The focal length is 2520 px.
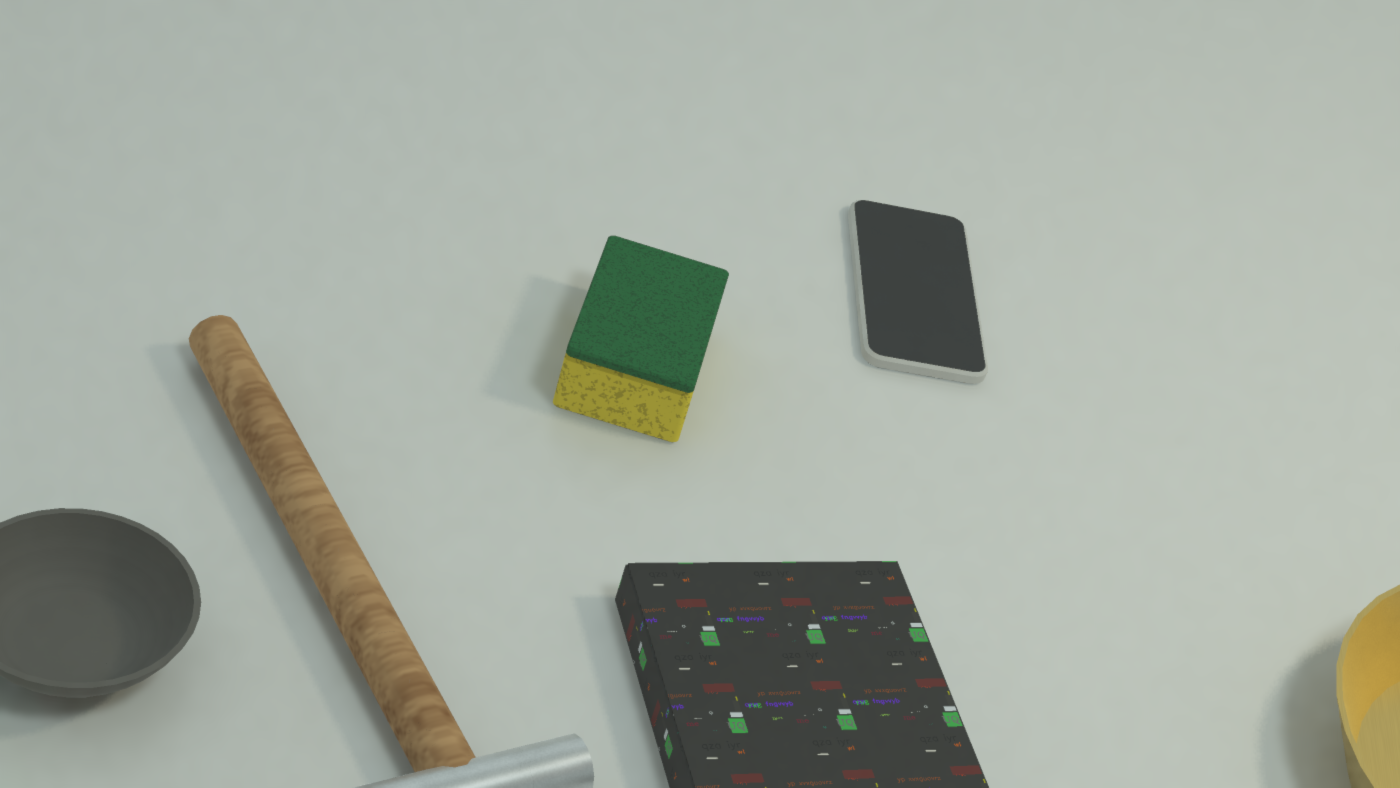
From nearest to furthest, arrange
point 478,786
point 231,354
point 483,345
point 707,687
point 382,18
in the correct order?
1. point 478,786
2. point 707,687
3. point 231,354
4. point 483,345
5. point 382,18

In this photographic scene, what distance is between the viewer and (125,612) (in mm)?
1078

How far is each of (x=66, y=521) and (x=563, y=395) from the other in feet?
0.880

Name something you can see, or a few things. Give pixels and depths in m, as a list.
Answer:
- bowl (90,602): 1.078 m
- sponge (641,338): 1.245 m

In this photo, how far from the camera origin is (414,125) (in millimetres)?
1404

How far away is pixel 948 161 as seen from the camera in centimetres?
150.6

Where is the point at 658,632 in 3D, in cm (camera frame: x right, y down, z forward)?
(-1.8, 10.6, 111.7)

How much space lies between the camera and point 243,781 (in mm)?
1030

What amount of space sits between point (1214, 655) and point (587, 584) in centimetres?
31.3

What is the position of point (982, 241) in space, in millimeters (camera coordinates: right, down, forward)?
(163, -88, 1451)

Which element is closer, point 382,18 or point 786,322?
point 786,322

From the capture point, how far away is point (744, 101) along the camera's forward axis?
1.502 m

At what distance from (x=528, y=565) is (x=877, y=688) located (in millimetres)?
172

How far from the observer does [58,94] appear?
1.349 m

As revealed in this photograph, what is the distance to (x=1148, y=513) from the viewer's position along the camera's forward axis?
51.17 inches

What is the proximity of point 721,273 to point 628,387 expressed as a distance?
100 millimetres

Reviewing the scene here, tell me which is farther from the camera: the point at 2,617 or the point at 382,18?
the point at 382,18

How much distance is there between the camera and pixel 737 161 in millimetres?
1453
